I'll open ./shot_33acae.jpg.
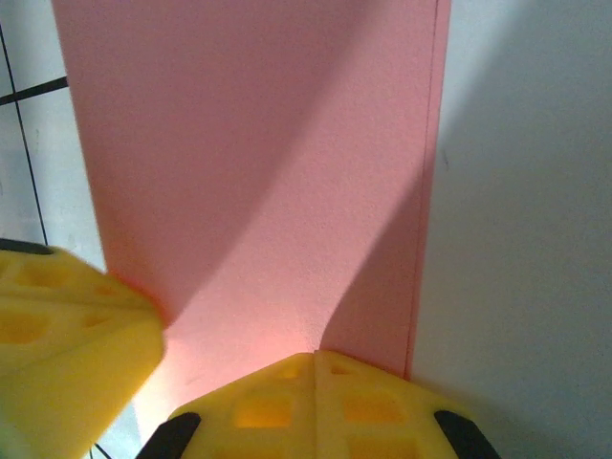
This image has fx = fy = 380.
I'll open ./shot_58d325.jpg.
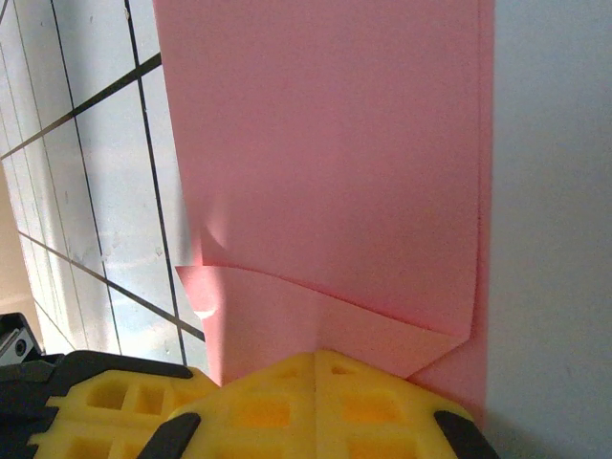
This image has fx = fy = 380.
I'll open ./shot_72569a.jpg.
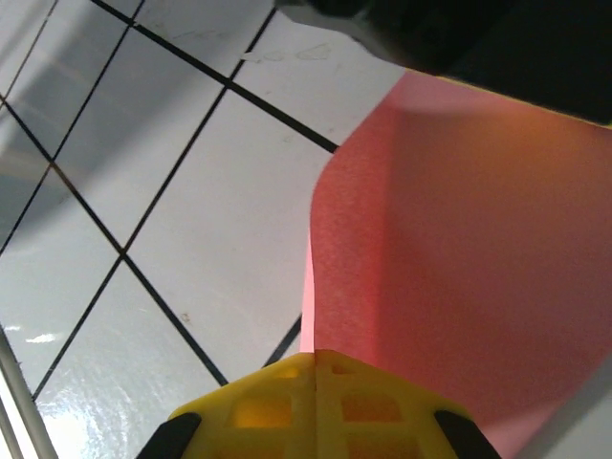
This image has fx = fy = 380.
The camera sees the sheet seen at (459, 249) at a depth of 0.111 metres.
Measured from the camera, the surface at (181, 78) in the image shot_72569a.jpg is 0.195 metres away.
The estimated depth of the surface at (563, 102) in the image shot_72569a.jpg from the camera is 0.070 metres.
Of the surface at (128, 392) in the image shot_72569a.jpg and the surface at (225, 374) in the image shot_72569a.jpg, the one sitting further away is the surface at (128, 392) in the image shot_72569a.jpg.
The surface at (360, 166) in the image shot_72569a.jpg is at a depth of 0.130 metres.
